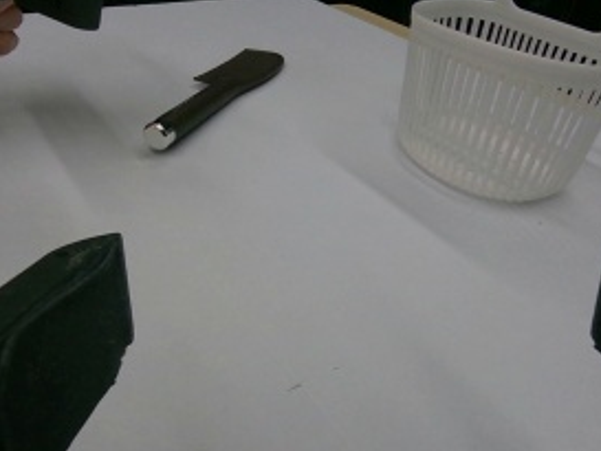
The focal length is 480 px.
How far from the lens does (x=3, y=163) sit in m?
0.30

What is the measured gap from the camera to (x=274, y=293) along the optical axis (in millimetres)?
230

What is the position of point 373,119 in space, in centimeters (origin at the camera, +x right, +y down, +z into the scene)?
(5.9, -8.6, 38.5)

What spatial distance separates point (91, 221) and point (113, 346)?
0.670 feet

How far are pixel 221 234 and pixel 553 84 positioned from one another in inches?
7.65

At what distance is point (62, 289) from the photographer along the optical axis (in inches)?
2.61

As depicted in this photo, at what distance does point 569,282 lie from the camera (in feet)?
0.81

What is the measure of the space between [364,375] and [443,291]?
0.07 meters

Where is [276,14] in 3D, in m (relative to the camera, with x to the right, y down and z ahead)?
(-0.031, -0.271, 0.612)

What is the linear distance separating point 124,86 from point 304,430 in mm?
333

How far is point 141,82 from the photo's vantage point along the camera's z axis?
0.41m

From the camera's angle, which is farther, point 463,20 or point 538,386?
point 463,20

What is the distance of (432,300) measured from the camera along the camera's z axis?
231mm

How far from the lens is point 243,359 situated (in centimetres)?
20.0

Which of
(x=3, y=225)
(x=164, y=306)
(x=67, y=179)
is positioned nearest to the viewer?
(x=164, y=306)

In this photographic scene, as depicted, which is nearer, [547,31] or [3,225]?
[3,225]

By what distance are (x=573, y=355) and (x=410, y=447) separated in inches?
3.65

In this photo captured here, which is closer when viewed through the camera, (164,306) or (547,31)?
(164,306)

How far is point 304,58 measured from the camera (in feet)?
1.60

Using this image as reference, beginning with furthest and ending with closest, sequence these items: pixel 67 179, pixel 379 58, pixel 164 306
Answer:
1. pixel 379 58
2. pixel 67 179
3. pixel 164 306

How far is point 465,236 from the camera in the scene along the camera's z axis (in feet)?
0.90

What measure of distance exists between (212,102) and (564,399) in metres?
0.30

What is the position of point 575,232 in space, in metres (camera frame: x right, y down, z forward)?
(0.167, 0.004, 0.282)
